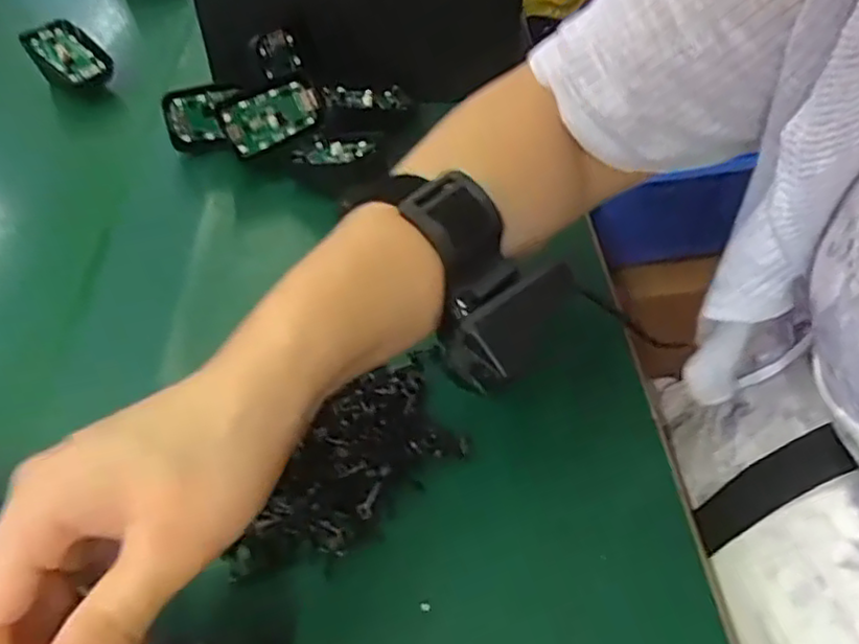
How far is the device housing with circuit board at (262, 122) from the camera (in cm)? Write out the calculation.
Endpoints: (224, 135), (318, 94)
Physical size: about 7.0 cm
Apparent size = sqrt((318 - 224)^2 + (135 - 94)^2) = 103 px
Focal length: about 680 px
Depth = focal length * physical size / apparent size = 680 * 7.0 / 103 = 46.2 cm
